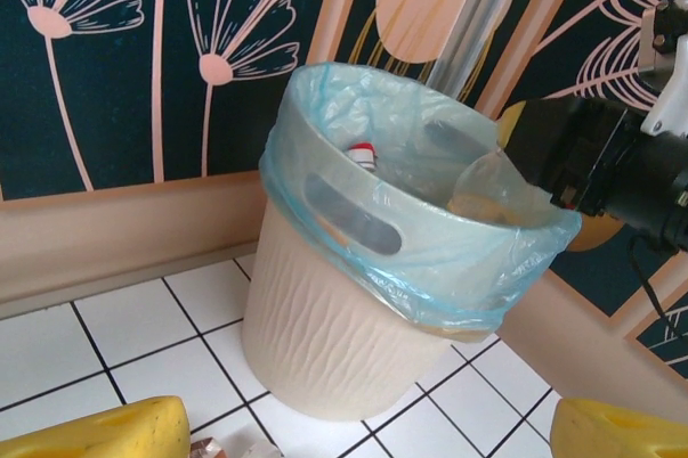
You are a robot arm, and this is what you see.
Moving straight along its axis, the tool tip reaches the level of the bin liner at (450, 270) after 8.7 inches.
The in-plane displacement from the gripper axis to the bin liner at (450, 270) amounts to 2.4 inches to the right and 3.3 inches down.
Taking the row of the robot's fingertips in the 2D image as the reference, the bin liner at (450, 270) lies above it.
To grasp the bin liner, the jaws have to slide right.
